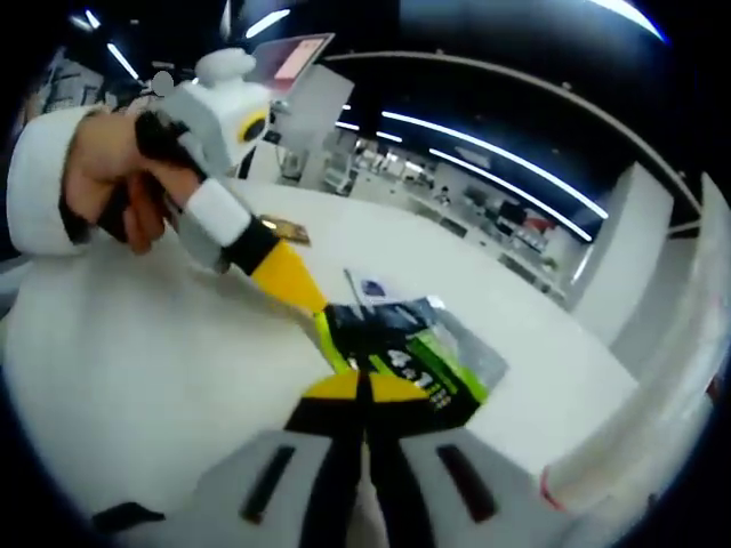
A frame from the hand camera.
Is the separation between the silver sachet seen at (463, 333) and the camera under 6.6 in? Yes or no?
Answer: No.
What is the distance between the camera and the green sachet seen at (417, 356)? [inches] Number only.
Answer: 6.7
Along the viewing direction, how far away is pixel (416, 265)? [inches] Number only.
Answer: 14.6
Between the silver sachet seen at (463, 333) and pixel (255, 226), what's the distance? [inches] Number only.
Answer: 8.6
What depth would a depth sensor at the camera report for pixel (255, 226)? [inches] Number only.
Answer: 4.6
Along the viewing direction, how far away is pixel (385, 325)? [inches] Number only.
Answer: 7.5
